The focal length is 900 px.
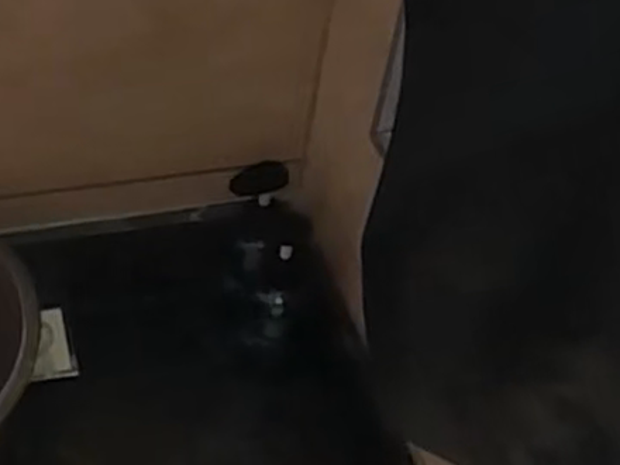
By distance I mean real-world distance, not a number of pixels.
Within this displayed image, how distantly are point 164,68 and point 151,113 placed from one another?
41 millimetres

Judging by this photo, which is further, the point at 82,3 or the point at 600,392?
the point at 82,3

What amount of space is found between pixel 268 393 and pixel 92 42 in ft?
1.07

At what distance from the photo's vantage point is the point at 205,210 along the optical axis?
792mm

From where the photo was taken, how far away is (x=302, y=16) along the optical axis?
717 millimetres

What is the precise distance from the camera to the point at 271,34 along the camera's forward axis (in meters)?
0.72

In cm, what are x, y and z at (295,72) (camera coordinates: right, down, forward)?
(-1.4, -13.1, 75.0)

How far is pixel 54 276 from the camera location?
787 mm

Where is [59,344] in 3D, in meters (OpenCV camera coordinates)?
(-0.224, 0.101, 0.787)

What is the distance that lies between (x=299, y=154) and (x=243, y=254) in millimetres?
101

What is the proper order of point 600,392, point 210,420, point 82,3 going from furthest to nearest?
1. point 210,420
2. point 82,3
3. point 600,392

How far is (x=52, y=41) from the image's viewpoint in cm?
65.1

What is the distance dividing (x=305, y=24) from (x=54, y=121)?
0.21 m

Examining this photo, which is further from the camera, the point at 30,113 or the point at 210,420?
the point at 210,420

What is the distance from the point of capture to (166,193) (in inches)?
30.47

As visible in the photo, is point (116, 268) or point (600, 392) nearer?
point (600, 392)

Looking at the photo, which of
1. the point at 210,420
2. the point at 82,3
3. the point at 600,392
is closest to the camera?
the point at 600,392

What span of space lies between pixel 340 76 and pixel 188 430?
1.063 feet

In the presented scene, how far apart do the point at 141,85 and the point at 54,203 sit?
0.414 ft

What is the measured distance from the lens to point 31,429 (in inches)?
28.92

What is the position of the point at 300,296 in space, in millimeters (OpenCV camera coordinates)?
(-9, 55, 779)

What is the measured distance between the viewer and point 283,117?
77.4 cm

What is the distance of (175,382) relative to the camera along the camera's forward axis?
791 millimetres
